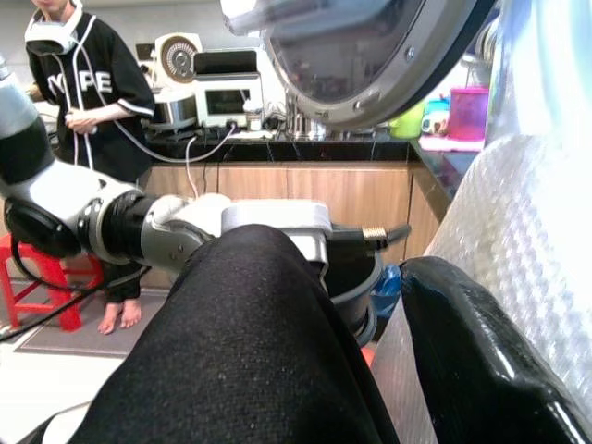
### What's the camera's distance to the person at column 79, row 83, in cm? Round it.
approximately 113 cm

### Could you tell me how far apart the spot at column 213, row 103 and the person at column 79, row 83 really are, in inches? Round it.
approximately 17 in

